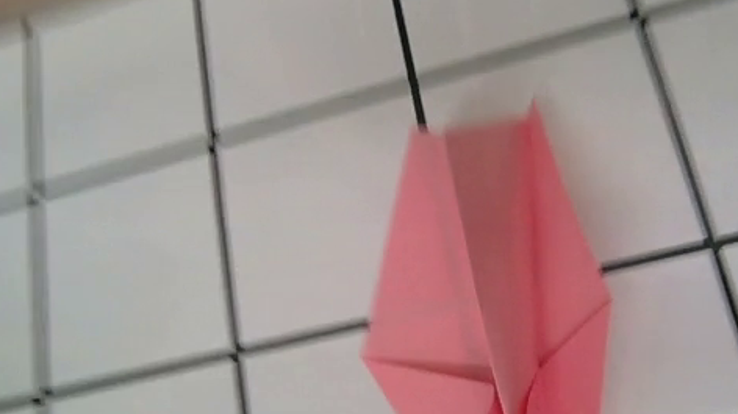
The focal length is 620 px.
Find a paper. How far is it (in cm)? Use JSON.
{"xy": [487, 341], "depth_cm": 21.0}
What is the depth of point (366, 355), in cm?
25.3
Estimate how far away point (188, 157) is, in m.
0.292
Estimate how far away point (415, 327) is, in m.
0.251
